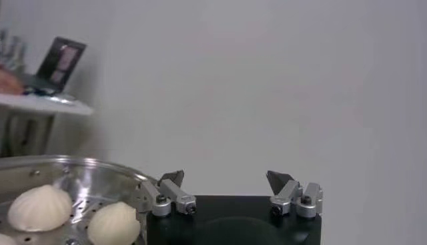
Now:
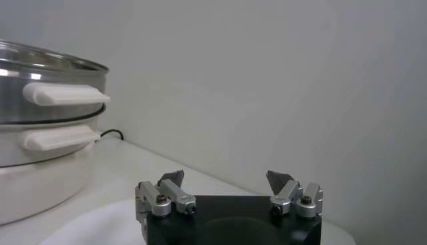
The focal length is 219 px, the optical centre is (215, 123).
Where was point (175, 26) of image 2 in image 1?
[272, 144]
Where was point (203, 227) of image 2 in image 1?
on the gripper
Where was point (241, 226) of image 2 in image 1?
on the gripper
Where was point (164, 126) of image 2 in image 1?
out of view
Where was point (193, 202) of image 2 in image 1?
on the gripper
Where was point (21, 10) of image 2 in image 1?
[132, 102]
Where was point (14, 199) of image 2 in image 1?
out of view
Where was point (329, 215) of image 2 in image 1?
out of view
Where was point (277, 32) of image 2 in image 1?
out of view
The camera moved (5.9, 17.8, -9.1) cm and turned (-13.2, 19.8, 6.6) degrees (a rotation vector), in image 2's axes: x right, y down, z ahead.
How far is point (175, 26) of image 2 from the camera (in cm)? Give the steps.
Match in image 1: (272, 144)
Lens distortion: small
Corrected for the turn = (272, 144) rotated by (13.2, -19.8, -6.6) degrees = (194, 91)
Disparity in y = 91 − 26 = 65 px
Pixels from centre = 91 − 123 = -32 px
Depth = (focal length × move down − pixels from centre × move ahead) ÷ disparity = (219 × 17.8 − (-32) × (-9.1)) ÷ 65 = (3898.2 − 291.2) ÷ 65 = 3607 ÷ 65 = 55.5 cm
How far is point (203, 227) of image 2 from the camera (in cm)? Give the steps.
Match in image 1: it moves with the camera, so can't triangulate
Depth ≈ 12.9 cm
